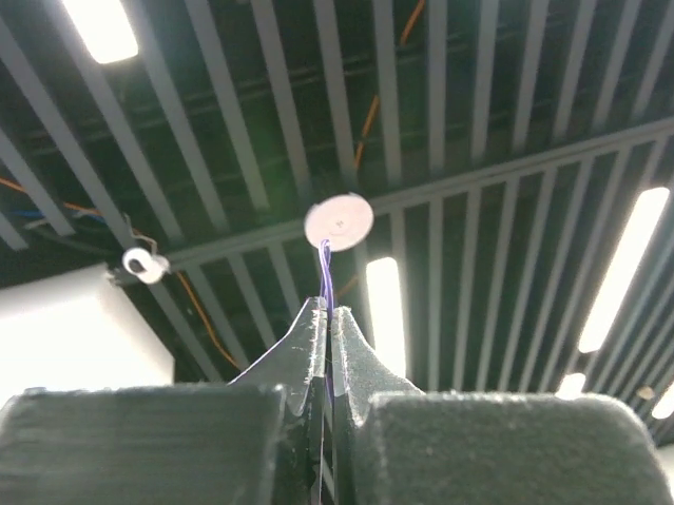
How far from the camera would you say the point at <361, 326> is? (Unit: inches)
The point at <361, 326> sits about 84.7 in away.
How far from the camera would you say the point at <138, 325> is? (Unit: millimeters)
1644 mm, roughly.
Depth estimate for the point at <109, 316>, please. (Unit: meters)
Around 1.428 m.
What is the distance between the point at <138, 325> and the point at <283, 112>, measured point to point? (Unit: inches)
My estimate is 36.9 in.
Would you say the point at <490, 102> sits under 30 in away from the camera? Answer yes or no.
no
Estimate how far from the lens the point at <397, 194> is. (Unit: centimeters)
Roughly 153.6 cm.
